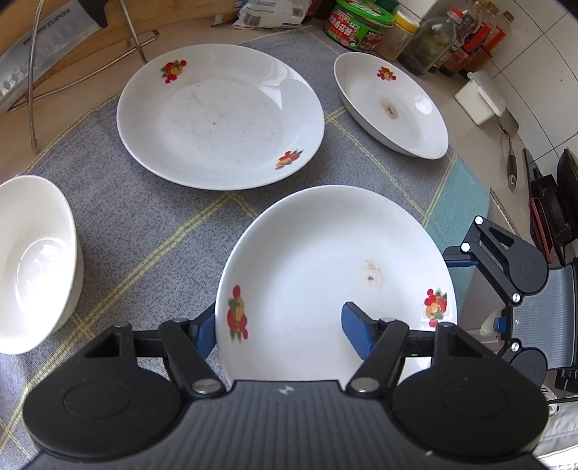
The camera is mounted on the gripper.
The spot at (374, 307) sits 18.0 centimetres from the camera.
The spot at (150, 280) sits 17.1 centimetres from the camera.
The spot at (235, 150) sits 21.9 centimetres from the camera.
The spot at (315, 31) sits 34.0 centimetres from the camera.
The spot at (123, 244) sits 17.0 centimetres from the camera.
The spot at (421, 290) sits 18.5 centimetres from the camera.
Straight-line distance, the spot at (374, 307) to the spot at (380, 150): 19.1 centimetres.
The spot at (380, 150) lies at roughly 28.5 centimetres from the camera.
